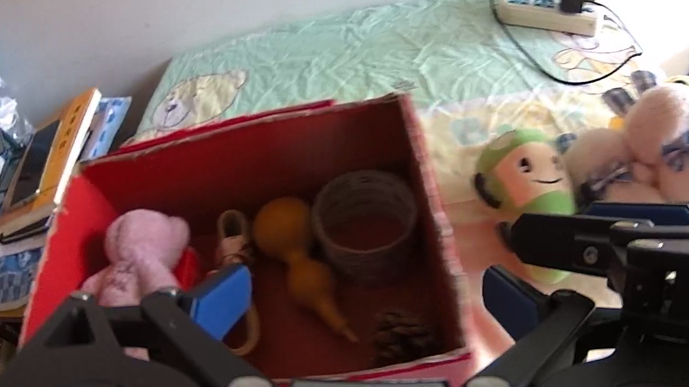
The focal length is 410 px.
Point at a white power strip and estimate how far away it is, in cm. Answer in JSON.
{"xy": [529, 6], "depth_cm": 54.8}
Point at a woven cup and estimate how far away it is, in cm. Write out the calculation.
Location: (365, 193)
Edges: (351, 279), (372, 170)
Size in pixels = √((372 − 351)² + (279 − 170)²) = 111 px
Physical size ≈ 9.2 cm
Distance from the camera = focal length × physical size ÷ size in pixels = 410 × 9.2 ÷ 111 = 34.0 cm
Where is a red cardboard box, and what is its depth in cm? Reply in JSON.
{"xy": [284, 154], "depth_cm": 31.6}
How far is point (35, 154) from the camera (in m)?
0.478
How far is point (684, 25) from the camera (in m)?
0.725
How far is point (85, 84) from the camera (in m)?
0.665
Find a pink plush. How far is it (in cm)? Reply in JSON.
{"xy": [145, 242], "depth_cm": 27.2}
